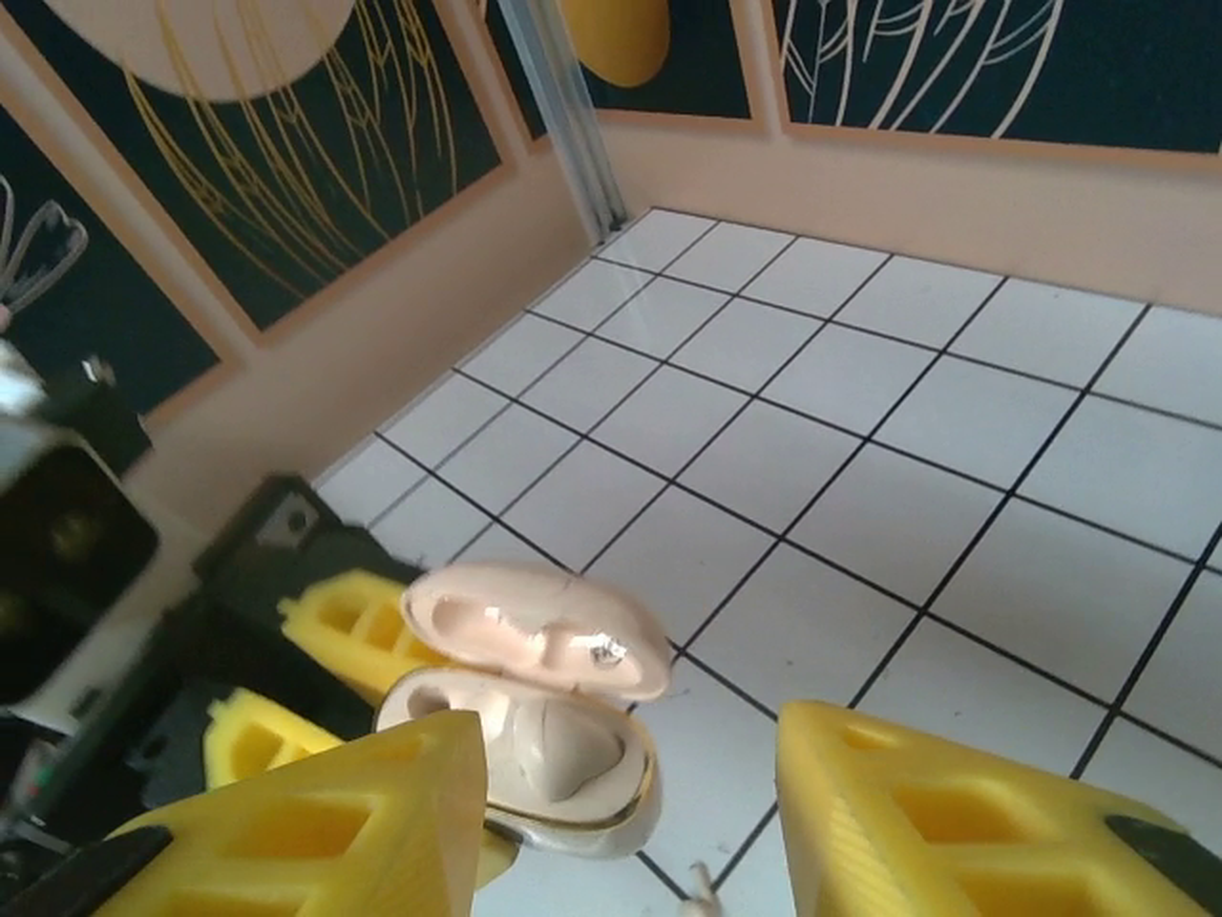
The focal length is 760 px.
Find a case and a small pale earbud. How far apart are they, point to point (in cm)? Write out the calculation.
Case: pixel (562, 648), depth ≈ 13.9 cm
Small pale earbud: pixel (566, 749), depth ≈ 12.6 cm
Gap across the image ≈ 1.4 cm
Depth gap = 13.9 − 12.6 = 1.3 cm
Distance = √(gap across the image² + depth gap²) = √(1.4² + 1.3²) = 1.9 cm
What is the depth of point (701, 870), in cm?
37.1
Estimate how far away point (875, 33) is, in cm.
53.7
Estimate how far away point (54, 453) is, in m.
0.130
